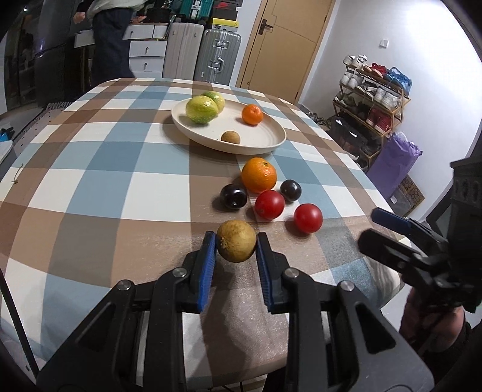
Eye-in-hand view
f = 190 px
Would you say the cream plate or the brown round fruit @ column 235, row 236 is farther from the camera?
Probably the cream plate.
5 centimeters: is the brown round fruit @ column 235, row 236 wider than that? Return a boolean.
False
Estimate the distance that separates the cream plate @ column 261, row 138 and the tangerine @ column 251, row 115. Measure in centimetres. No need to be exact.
Estimated: 5 centimeters.
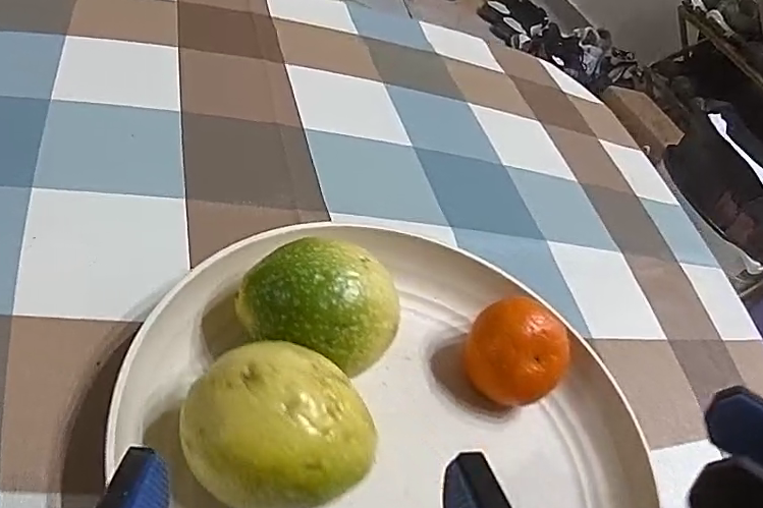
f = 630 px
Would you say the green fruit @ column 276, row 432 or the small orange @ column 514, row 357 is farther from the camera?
Probably the small orange.
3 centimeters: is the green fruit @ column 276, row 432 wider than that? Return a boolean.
True
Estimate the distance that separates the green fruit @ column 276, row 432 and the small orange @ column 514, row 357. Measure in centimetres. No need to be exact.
Estimated: 11 centimeters.
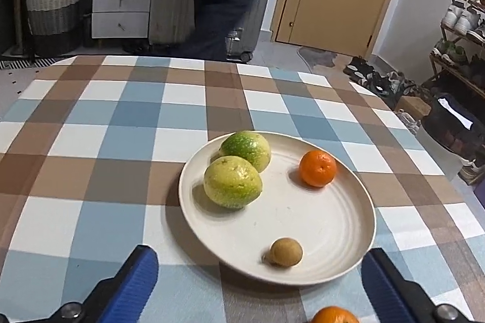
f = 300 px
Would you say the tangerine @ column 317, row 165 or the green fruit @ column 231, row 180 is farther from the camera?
Probably the tangerine.
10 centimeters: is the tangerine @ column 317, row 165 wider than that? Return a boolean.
False
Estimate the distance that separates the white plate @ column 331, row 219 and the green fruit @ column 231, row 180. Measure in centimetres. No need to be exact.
Estimated: 12 centimeters.
